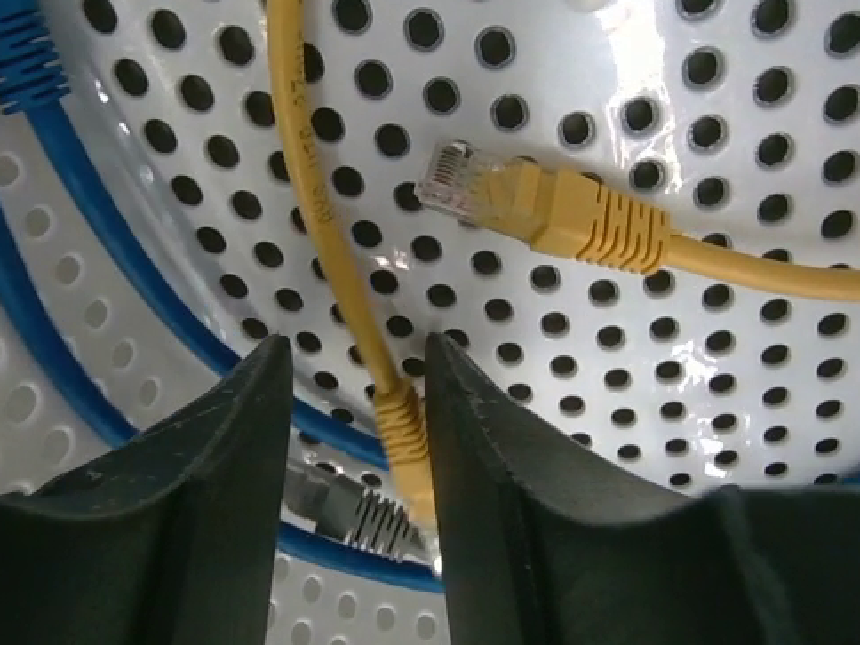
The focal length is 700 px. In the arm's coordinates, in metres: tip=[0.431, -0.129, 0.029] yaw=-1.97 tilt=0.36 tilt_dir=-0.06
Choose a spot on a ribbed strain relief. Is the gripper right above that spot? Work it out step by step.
Ribbed strain relief: at (13, 54)
Going straight down, the gripper lands at: (357, 350)
Offset right in the picture ≈ -0.055 m
Offset up in the picture ≈ 0.064 m
Picture right, in the arm's axes = (cos(yaw), sin(yaw)) = (cos(-1.97), sin(-1.97)) = (-0.389, -0.921)
Picture up, in the arm's axes = (-sin(yaw), cos(yaw)) = (0.921, -0.389)
Move = offset right · picture right + offset up · picture up = -0.055 · (-0.389, -0.921) + 0.064 · (0.921, -0.389) = (0.080, 0.026) m
New position = tip + move = (0.431, -0.129) + (0.080, 0.026) = (0.511, -0.103) m
Length of the move = √(0.080² + 0.026²) = 0.084 m
Lined up (within 0.02 m)? 0.084 ≥ 0.02, so no
